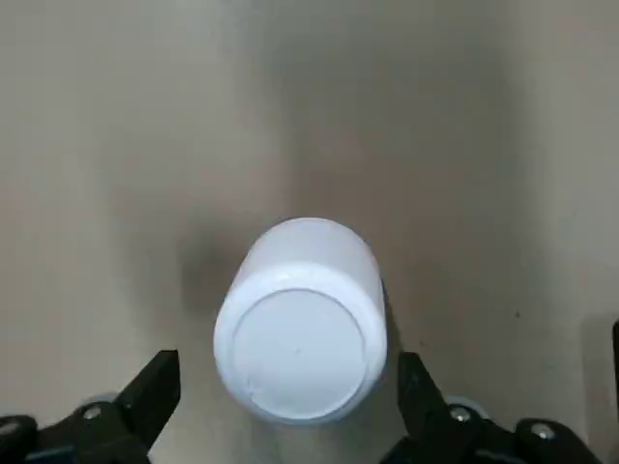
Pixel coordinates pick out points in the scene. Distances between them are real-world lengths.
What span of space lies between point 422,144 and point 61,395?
24.3cm

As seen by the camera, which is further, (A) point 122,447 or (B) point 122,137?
(B) point 122,137

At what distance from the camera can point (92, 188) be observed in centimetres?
19.9

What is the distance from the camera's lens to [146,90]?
7.59 inches

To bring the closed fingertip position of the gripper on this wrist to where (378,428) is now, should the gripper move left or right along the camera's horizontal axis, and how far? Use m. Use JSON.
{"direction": "right", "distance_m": 0.046}

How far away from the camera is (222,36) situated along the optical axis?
0.618 ft

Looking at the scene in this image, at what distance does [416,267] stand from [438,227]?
0.077 ft

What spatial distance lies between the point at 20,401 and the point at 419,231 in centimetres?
24.3

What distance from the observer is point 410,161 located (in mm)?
191

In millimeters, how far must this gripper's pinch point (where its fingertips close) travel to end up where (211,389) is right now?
78

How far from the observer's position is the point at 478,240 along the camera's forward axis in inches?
7.63

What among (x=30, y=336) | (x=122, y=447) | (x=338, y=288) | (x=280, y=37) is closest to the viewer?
(x=122, y=447)

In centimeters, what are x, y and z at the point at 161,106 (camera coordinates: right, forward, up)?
(-7.8, 19.3, 6.8)

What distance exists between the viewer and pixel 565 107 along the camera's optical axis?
7.29 inches

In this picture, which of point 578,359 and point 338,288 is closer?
point 338,288

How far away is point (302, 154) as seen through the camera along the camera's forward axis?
0.633 feet

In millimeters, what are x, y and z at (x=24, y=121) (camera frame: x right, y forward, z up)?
(-152, 197, 62)

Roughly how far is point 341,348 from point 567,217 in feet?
0.486

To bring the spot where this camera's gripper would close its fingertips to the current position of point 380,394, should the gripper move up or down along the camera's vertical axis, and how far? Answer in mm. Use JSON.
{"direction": "down", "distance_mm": 36}

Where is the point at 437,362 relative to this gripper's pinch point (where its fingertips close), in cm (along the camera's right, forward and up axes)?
(7.6, 4.5, -1.7)

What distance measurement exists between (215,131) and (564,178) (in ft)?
0.590

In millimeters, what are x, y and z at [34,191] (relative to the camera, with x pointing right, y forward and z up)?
(-149, 201, 25)

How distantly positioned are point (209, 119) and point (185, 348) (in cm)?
12.4

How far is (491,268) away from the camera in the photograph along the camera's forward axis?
0.195m

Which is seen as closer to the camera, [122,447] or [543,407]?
[122,447]

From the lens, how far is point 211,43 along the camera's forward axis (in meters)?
0.189

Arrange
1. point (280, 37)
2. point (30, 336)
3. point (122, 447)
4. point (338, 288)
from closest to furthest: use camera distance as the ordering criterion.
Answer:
point (122, 447)
point (338, 288)
point (280, 37)
point (30, 336)
